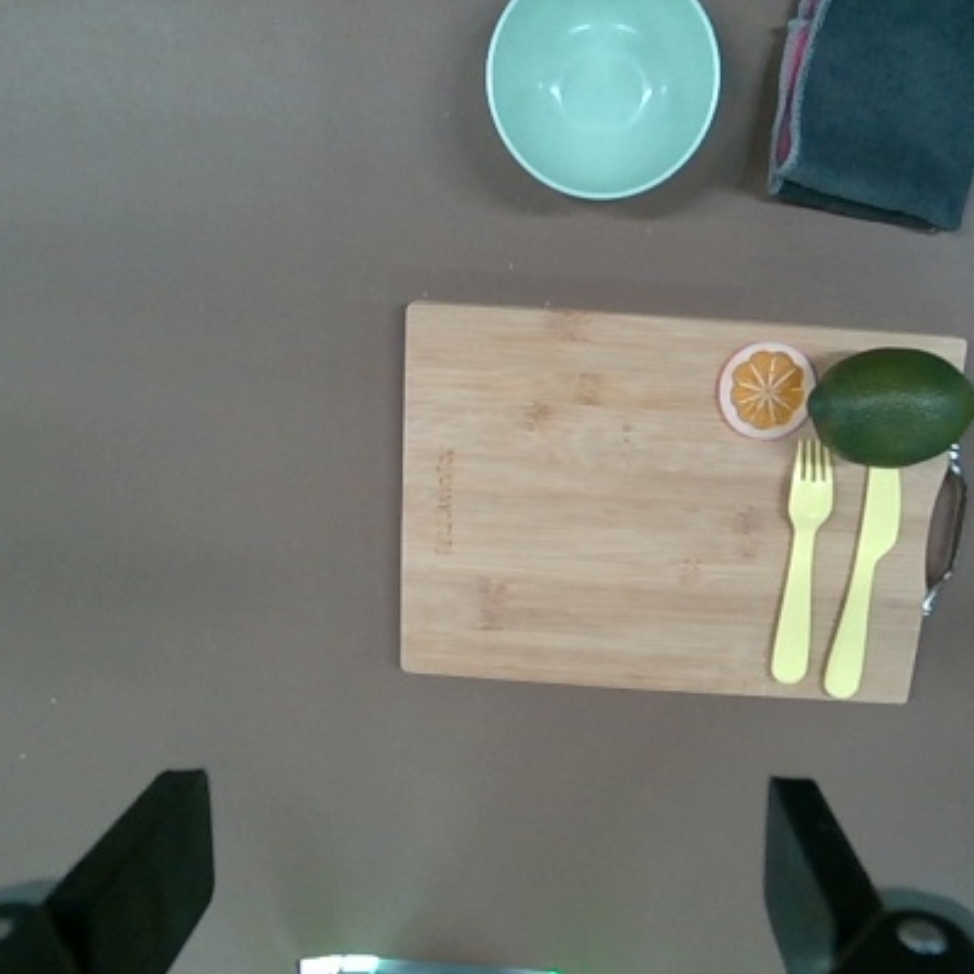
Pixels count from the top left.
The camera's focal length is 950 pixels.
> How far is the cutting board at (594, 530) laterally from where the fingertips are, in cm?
3.6 cm to the right
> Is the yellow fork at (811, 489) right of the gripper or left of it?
right
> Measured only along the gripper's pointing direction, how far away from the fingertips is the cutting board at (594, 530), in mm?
about 417 mm
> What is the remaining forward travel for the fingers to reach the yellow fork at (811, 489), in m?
about 0.398 m
